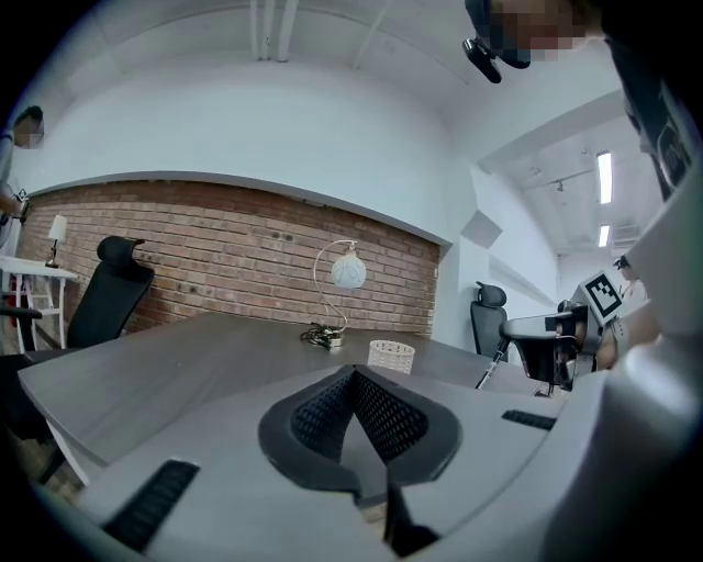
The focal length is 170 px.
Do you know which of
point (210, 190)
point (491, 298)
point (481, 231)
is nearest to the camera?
point (210, 190)

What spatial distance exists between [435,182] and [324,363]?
139.3 cm

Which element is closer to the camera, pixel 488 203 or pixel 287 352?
pixel 287 352

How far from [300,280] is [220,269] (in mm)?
428

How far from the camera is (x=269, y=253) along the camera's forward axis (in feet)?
2.664

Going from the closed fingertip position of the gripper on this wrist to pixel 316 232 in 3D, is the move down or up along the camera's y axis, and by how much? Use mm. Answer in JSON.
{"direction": "up", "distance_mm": 328}

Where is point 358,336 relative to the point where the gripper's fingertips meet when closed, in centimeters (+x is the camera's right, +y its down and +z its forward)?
(2.3, 22.0, 67.3)

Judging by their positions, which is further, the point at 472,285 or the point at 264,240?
the point at 472,285

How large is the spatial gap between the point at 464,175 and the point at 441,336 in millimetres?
1247

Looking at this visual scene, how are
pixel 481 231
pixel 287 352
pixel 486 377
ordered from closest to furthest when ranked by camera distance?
pixel 486 377 < pixel 287 352 < pixel 481 231

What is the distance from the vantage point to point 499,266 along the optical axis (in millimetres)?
1423

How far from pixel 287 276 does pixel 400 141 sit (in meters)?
1.262

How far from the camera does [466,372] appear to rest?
43.4 centimetres

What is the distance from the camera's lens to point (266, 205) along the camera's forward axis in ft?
2.665

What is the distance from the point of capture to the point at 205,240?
69.4 cm

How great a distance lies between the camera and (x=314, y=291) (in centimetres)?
88.4

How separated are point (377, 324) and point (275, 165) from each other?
3.525ft

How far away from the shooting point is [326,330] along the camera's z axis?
0.619m

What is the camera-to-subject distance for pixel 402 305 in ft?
3.541

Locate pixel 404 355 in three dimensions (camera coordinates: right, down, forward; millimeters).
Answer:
(93, 133, 273)

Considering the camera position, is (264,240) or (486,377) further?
(264,240)

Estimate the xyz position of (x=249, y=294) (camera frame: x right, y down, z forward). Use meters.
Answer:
(-0.521, 0.073, 0.764)

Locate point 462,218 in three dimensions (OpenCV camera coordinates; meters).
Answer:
(0.796, -0.444, 1.024)

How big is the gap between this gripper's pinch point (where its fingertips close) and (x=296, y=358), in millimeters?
388

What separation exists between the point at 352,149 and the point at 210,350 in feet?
3.866

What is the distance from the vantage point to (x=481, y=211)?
3.049 feet

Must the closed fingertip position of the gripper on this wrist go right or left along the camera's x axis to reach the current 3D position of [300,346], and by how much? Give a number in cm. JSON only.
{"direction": "left", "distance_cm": 18.2}
